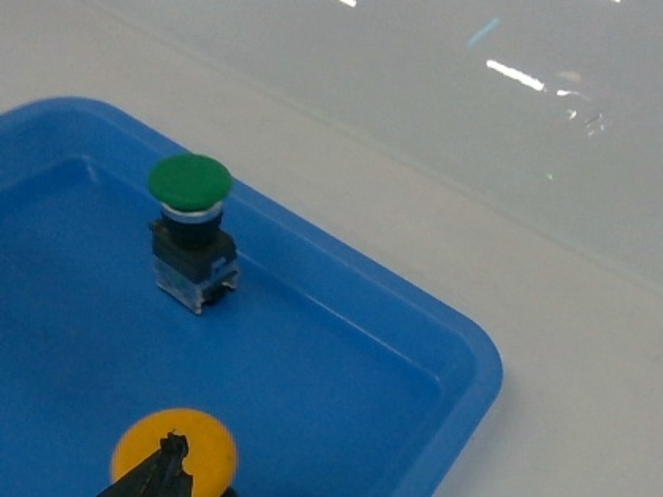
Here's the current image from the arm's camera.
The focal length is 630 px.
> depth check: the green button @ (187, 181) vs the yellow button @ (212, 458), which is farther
green button
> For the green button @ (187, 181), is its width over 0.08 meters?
nope
